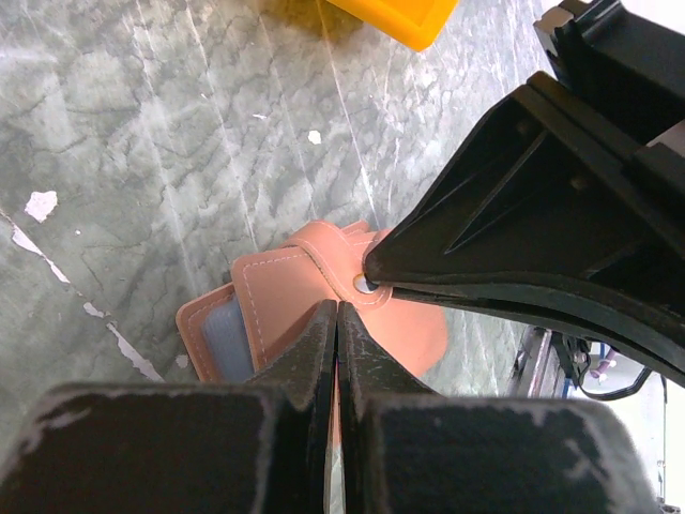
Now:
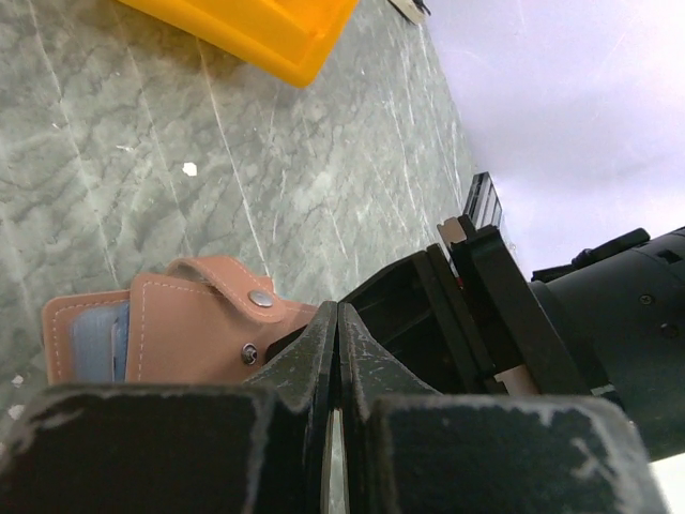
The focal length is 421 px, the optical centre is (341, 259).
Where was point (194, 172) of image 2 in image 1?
[318, 141]
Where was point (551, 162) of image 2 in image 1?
hidden
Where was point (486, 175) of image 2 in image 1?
hidden
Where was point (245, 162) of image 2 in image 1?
[363, 130]
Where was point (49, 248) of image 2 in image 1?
[202, 212]
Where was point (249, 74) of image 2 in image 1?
[365, 39]
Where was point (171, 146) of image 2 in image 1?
[298, 114]
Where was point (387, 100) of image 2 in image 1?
[494, 62]
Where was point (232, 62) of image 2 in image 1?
[350, 27]
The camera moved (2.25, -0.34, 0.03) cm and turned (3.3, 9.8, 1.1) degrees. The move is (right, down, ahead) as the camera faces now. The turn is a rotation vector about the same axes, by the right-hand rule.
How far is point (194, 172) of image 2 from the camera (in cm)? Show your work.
In image 1: (318, 141)
Lens distortion: small
Corrected for the turn = (318, 141) rotated by (-3.3, -9.8, -1.1) degrees = (243, 165)
Shift in x = 243 - 194 = 49 px
Pixels from centre = 243 - 341 = -98 px
Depth = (focal length × move right - pixels from centre × move ahead) / shift = (421 × 2.25 - (-98) × 0.03) / 49 = (947.25 - (-2.94)) / 49 = 950.19 / 49 = 19.4 cm
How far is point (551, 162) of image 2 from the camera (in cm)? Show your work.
In image 1: hidden, so can't triangulate
Depth by eye ≈ 63.6 cm
